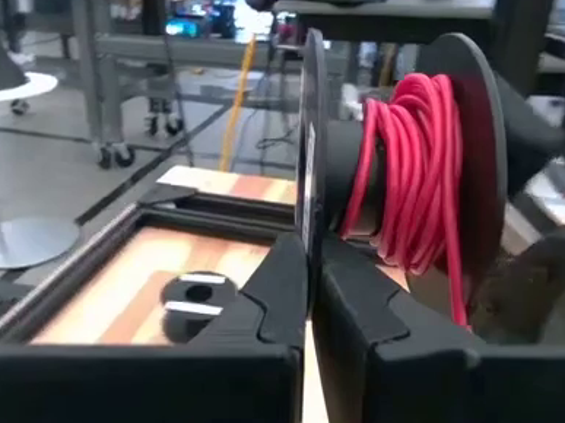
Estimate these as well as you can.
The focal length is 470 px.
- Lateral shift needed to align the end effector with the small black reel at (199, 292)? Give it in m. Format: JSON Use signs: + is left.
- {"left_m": 0.062}
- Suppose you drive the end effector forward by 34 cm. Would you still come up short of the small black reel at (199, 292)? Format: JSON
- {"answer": false}
